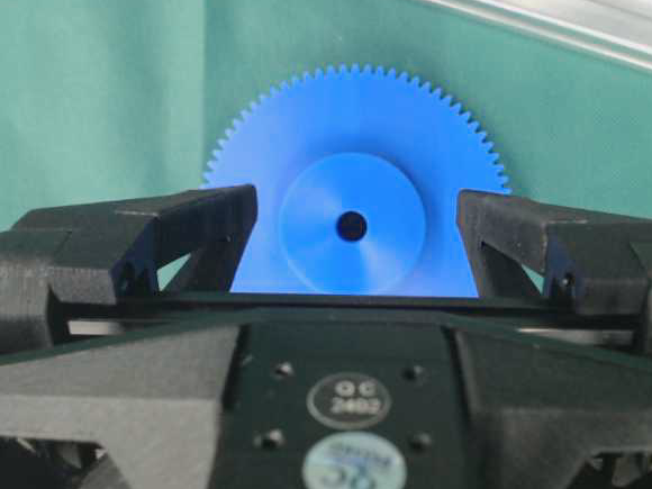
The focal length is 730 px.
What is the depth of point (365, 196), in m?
0.246
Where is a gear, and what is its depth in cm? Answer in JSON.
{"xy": [358, 157], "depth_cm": 24.5}
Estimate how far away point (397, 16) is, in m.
0.251
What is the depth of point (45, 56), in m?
0.260
